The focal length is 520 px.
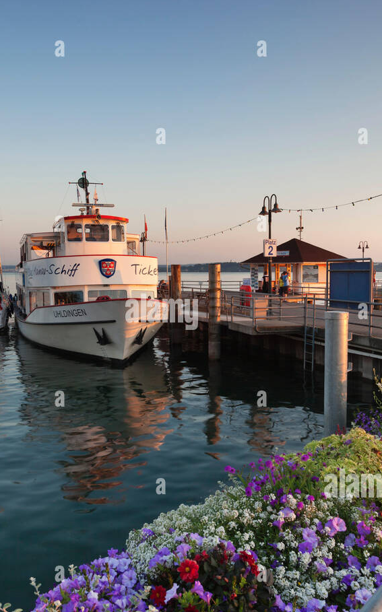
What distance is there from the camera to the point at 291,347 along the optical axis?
19952 mm

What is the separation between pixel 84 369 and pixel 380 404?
42.1 ft

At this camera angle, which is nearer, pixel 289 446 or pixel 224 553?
pixel 224 553

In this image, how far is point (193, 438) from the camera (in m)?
11.6

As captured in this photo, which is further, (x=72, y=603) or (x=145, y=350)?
(x=145, y=350)

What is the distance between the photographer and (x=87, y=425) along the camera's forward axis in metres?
12.7

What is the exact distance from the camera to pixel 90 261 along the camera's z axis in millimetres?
21549

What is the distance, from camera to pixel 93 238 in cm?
2285

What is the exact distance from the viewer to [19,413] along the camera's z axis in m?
13.8

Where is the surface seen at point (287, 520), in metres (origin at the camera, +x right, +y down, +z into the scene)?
(0.81, 1.80, 4.30)

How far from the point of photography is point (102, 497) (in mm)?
8135

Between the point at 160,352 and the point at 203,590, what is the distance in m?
23.2

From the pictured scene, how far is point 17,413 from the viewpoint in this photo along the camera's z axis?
1384 cm

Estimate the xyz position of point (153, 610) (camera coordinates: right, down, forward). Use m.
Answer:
(-0.23, 1.90, 3.10)

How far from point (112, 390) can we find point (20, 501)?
348 inches

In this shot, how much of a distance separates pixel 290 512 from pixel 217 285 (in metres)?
17.1

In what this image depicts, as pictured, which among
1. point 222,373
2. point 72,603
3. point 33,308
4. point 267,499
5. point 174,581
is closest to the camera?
point 72,603

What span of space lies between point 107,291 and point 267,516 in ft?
57.7

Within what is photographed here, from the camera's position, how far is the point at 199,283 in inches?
1517

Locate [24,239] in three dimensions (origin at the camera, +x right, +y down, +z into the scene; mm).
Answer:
(-8800, -3505, 27308)

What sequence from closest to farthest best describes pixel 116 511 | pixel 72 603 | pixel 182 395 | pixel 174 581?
pixel 72 603, pixel 174 581, pixel 116 511, pixel 182 395

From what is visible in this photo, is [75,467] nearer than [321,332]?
Yes

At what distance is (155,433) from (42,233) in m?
15.3
